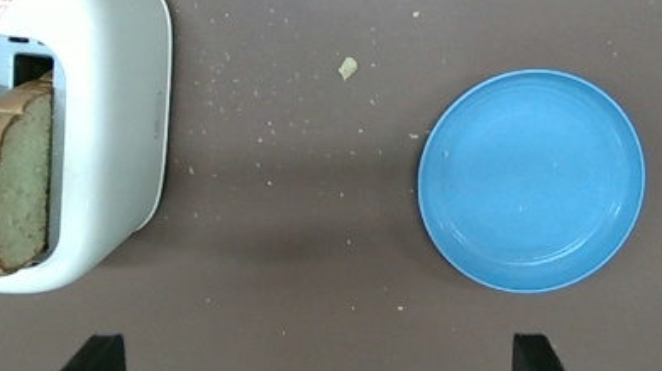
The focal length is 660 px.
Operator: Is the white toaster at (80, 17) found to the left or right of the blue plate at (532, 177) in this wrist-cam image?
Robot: left
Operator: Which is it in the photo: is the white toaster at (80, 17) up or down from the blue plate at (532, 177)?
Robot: up
